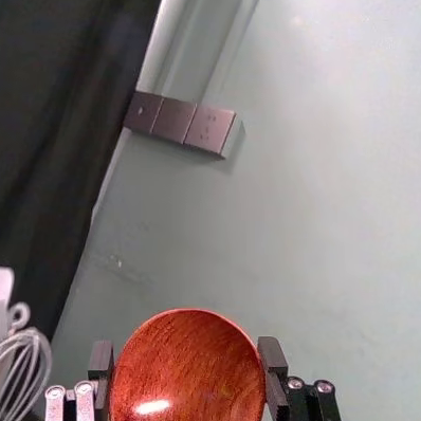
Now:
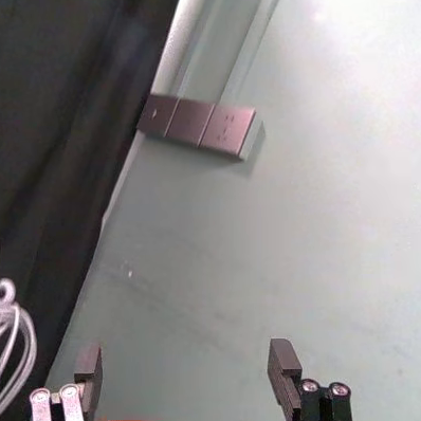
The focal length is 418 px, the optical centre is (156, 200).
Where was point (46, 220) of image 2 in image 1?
[38, 215]
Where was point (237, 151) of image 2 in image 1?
[219, 150]
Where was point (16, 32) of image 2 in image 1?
[4, 36]
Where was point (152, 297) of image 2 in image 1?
[141, 286]
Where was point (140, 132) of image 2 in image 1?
[126, 129]
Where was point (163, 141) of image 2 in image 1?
[148, 138]
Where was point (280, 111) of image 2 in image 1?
[259, 112]
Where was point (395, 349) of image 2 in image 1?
[358, 333]
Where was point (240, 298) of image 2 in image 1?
[222, 287]
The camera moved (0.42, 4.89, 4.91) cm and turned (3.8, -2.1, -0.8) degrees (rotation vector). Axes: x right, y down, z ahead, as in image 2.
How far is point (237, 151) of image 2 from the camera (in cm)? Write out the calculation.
Match in image 1: (219, 150)
Lens distortion: small
Without the rotation = (219, 150) rotated by (-3.8, 2.1, 0.8) degrees = (235, 179)
Disparity in y = 179 - 151 = 28 px
Pixels from centre = 179 - 200 = -21 px
Depth = (focal length * move down - pixels from centre * move ahead) / disparity = (418 * 4.89 - (-21) * 4.91) / 28 = (2044.02 - (-103.11)) / 28 = 2147.13 / 28 = 76.7 cm
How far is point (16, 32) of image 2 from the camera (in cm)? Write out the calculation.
Match in image 1: (4, 36)
Lens distortion: small
Without the rotation = (4, 36) rotated by (-3.8, 2.1, 0.8) degrees = (26, 67)
Disparity in y = 67 - 32 = 35 px
Pixels from centre = 67 - 200 = -133 px
Depth = (focal length * move down - pixels from centre * move ahead) / disparity = (418 * 4.89 - (-133) * 4.91) / 35 = (2044.02 - (-653.03)) / 35 = 2697.05 / 35 = 77.1 cm
